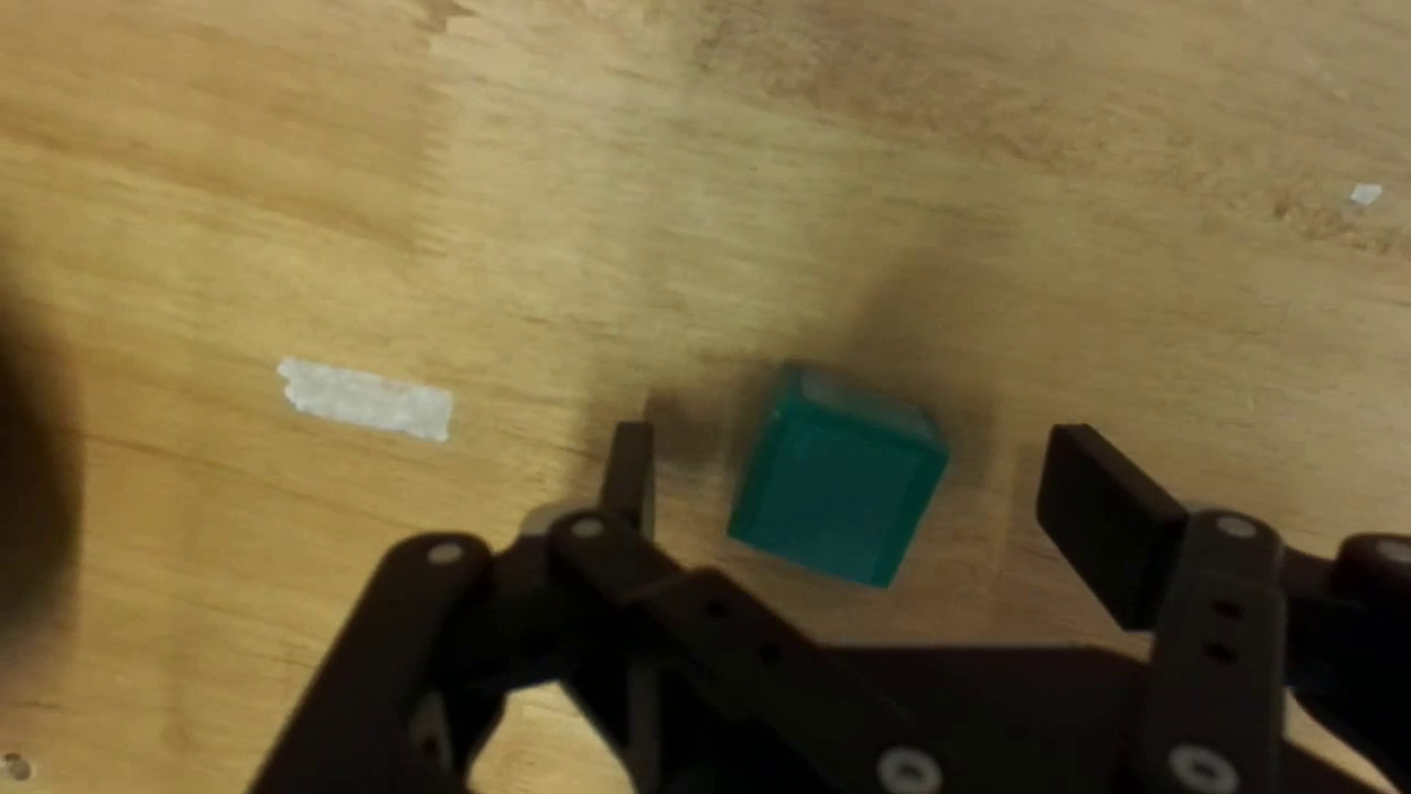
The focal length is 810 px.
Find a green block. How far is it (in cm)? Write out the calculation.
Position in the image: (839, 497)
Edge pixels: (804, 567), (873, 392)
Size in pixels = √((873 − 804)² + (567 − 392)²) = 188 px
Actual size ≈ 3.8 cm
Distance from the camera = focal length × actual size / size in pixels = 810 × 3.8 / 188 = 16.4 cm
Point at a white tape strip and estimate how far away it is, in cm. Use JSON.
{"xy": [369, 398], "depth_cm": 18.6}
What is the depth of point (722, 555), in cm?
18.6
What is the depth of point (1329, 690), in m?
0.115
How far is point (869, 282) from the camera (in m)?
0.164
